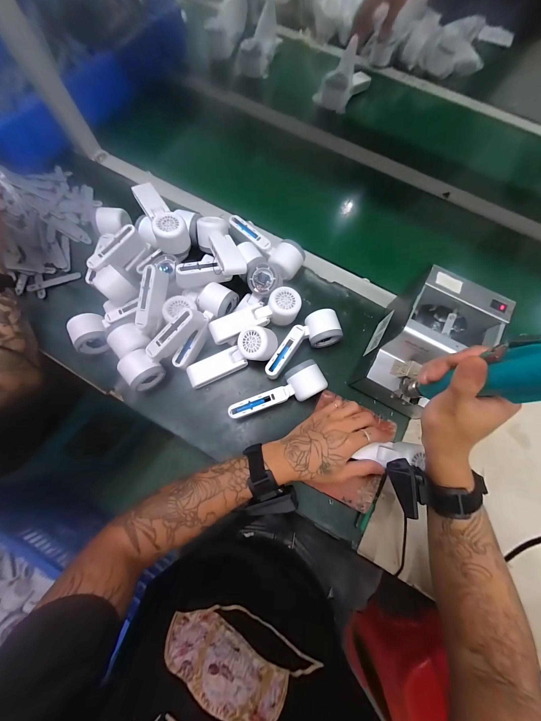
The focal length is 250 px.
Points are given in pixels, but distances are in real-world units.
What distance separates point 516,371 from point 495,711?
309 mm

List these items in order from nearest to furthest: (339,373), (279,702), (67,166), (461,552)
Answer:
(279,702)
(461,552)
(339,373)
(67,166)

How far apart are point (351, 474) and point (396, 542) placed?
0.154 metres

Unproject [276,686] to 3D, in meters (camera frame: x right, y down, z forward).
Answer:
(0.005, 0.301, 0.231)

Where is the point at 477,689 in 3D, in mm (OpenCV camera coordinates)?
(202, 320, 243)

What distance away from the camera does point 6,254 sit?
17.80 inches

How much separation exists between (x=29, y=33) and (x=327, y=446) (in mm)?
825

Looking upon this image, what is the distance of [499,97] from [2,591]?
2281mm

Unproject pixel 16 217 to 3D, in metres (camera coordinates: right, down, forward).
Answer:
(-0.484, -0.272, 0.476)

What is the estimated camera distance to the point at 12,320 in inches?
15.06

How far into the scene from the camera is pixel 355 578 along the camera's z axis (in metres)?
0.485

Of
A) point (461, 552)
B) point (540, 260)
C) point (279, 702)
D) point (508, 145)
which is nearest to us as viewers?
point (279, 702)

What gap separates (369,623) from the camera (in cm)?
67.3

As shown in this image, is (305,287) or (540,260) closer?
(305,287)

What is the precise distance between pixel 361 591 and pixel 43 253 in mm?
885

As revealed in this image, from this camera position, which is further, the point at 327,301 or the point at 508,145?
the point at 508,145

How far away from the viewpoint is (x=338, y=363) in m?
0.464

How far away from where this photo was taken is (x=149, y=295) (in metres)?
0.398

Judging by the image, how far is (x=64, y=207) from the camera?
0.505 metres

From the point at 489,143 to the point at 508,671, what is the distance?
1110mm

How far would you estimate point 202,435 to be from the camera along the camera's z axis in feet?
1.405

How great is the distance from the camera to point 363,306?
49.0cm

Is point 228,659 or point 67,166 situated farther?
point 67,166
